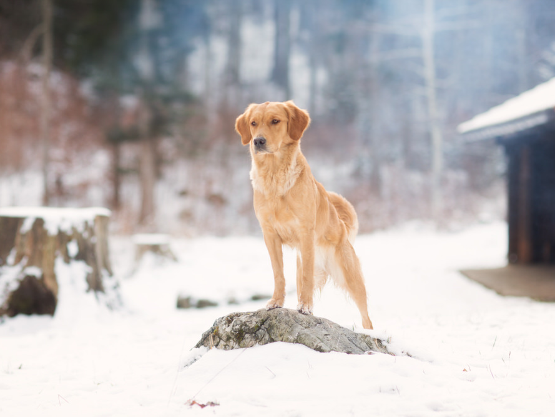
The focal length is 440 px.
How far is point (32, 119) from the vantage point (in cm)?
1660

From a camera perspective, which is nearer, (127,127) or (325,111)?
(127,127)

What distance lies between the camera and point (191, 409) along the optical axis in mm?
2302

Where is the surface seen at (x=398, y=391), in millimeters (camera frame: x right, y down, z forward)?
(657, 992, 2375)

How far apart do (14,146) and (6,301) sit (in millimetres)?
11978

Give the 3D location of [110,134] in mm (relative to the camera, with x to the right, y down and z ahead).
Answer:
(-5536, -2468, 14575)

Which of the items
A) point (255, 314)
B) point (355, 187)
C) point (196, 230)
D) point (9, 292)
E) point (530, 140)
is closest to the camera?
point (255, 314)

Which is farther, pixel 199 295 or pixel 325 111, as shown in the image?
pixel 325 111

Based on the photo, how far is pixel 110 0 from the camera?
14857 mm

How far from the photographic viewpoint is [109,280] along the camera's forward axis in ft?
18.2

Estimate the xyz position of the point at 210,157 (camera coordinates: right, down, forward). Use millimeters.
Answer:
(-3045, -2313, 19808)

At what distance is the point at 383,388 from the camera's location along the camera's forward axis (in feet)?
7.91

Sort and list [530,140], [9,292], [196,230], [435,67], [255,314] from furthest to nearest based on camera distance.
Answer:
[435,67]
[196,230]
[530,140]
[9,292]
[255,314]

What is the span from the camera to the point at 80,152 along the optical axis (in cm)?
1769

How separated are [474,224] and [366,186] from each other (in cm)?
467

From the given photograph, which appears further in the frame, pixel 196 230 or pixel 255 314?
pixel 196 230

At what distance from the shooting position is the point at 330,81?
23.4m

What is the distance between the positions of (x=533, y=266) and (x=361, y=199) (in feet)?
31.0

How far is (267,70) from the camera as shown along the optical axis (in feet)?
94.5

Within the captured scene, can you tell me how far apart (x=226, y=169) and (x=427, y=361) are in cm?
1690

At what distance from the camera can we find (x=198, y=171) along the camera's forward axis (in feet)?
61.6

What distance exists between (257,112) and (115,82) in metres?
12.6

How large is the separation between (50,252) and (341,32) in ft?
64.0
